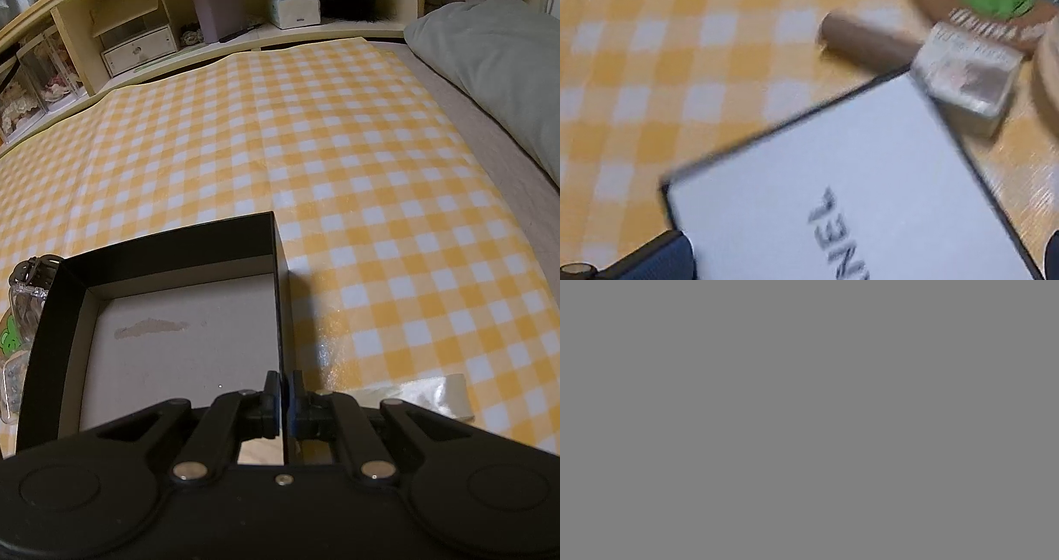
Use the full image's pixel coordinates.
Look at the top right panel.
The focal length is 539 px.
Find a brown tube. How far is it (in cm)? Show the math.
Location: (861, 36)
Edges: (860, 67), (874, 25)
Span in the image = sqrt((874 - 860)^2 + (67 - 25)^2) = 44 px
True span: about 1.9 cm
Distance from the camera = focal length * true span / span in the image = 539 * 1.9 / 44 = 23.3 cm
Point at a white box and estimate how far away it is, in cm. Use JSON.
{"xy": [841, 198], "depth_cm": 14.4}
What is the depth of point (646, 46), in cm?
25.1
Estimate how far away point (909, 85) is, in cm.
15.9
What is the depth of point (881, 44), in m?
0.223
